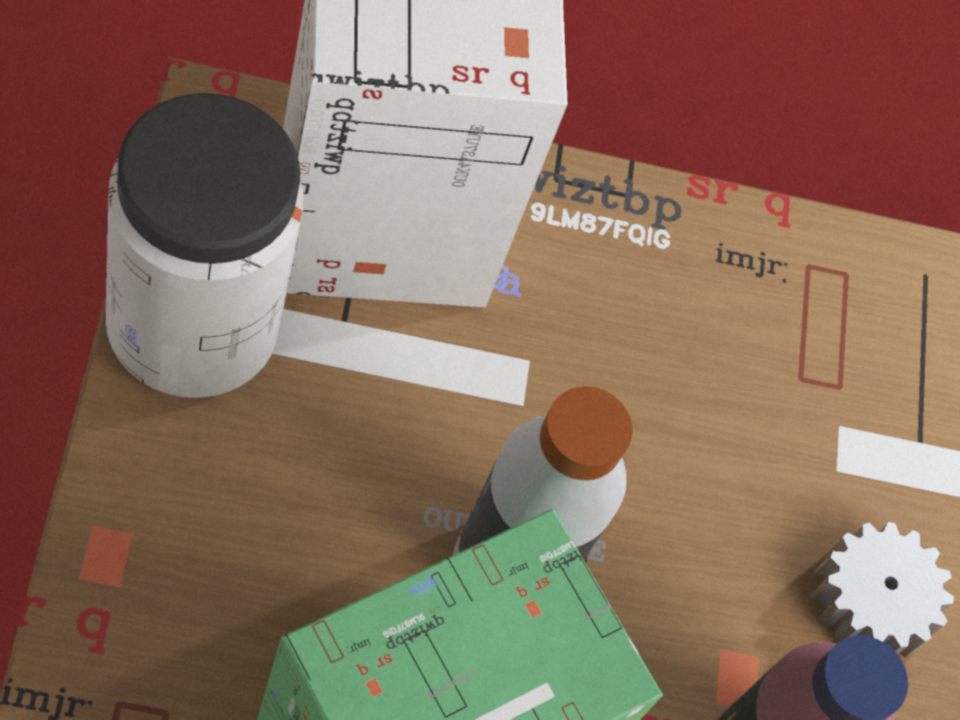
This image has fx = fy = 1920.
Does the camera see the jar at pixel (200, 243) from a shorter distance than point (422, 686)?
Answer: no
Who's farther from the camera here, point (505, 263) or point (762, 177)?
Answer: point (762, 177)
Estimate the camera's range to the box at pixel (419, 142). [cm] Number only.
Answer: 71.3
Distance of the gear at pixel (882, 589) from the lens, in cm? Number only.
Answer: 78.3
Distance, the gear at pixel (882, 589) to point (762, 177), in cm? Number only.
Answer: 98.7
quick q: point (283, 77) under 410cm from the cam?
Answer: yes
Point (472, 121) is how far from the camera, in cm? Number only.
Answer: 70.1
I'd like to know which is nearer the camera: point (775, 2) or point (194, 382).
Answer: point (194, 382)
